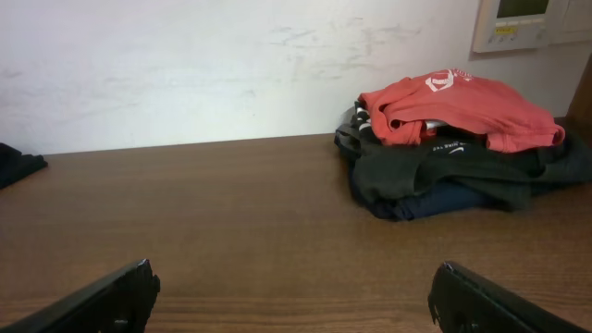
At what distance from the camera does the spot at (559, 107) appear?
600 millimeters

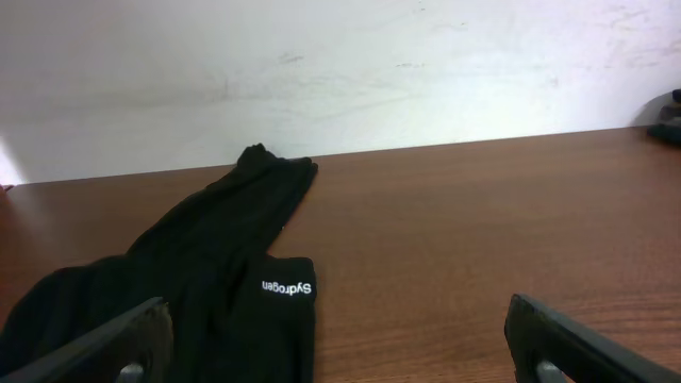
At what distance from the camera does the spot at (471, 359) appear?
267 millimeters

